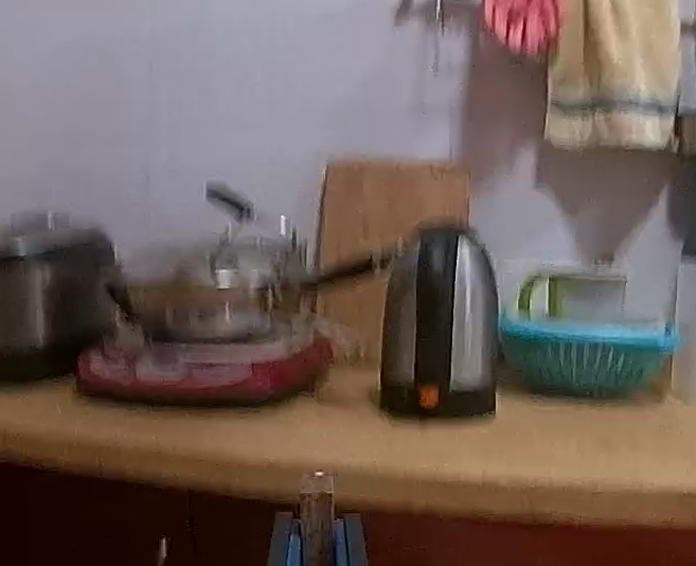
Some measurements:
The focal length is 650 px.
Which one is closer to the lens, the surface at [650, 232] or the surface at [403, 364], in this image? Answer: the surface at [403, 364]
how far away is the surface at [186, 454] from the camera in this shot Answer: approx. 63.4 cm
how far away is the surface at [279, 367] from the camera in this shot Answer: approx. 82.7 cm
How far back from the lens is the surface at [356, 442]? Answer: approx. 67.6 cm
